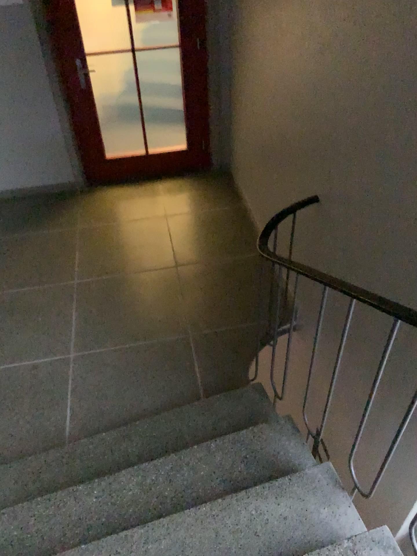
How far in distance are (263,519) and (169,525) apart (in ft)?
1.09

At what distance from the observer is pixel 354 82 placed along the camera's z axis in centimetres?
173

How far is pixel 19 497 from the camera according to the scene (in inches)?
79.2

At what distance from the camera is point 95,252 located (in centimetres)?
355

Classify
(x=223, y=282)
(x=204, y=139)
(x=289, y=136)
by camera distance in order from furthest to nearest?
(x=204, y=139) → (x=223, y=282) → (x=289, y=136)

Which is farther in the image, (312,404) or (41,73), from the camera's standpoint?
(41,73)

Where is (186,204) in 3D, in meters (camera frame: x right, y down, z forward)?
(-0.18, -0.59, 4.01)

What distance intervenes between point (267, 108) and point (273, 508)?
214 centimetres

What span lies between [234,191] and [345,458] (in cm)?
244

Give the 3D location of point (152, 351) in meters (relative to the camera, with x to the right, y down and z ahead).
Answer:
(-0.34, 0.48, 2.80)

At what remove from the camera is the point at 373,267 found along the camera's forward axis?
1.83 metres

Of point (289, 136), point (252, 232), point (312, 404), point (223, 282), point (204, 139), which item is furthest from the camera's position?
point (204, 139)

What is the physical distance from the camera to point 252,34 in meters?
3.13

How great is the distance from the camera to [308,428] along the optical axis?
9.37 feet

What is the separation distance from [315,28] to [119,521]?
2.24 metres

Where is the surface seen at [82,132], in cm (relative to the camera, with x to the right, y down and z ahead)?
(-108, -120, 400)

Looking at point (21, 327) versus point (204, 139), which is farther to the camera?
point (204, 139)

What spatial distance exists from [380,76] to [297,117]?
28.8 inches

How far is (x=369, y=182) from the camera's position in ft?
5.75

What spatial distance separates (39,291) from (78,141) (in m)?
1.51

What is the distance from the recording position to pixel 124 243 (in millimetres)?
3623

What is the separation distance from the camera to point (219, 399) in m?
2.38

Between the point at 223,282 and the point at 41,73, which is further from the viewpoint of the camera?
the point at 41,73
